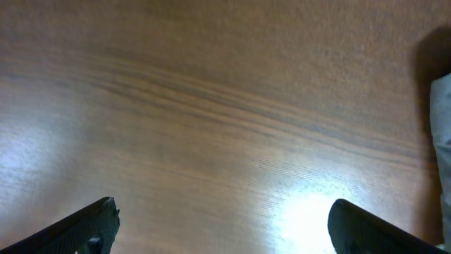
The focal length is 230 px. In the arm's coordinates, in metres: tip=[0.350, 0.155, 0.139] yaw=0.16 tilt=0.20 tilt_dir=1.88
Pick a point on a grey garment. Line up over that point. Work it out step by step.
Grey garment: at (440, 88)
Going straight down, the gripper lands at: (228, 127)
Error right in the picture ~ 0.185 m
Error up in the picture ~ 0.043 m
Picture right, in the arm's axes = (cos(yaw), sin(yaw)) = (cos(0.16), sin(0.16)) = (0.987, 0.159)
Picture up, in the arm's axes = (-sin(yaw), cos(yaw)) = (-0.159, 0.987)
Move = error right * picture right + error up * picture up = 0.185 * (0.987, 0.159) + 0.043 * (-0.159, 0.987) = (0.176, 0.072) m
New position = tip + move = (0.350, 0.155) + (0.176, 0.072) = (0.526, 0.227) m
Distance to move = sqrt(0.176**2 + 0.072**2) = 0.190 m
Lined up before the move (within 0.02 m)? 0.190 >= 0.02, so no
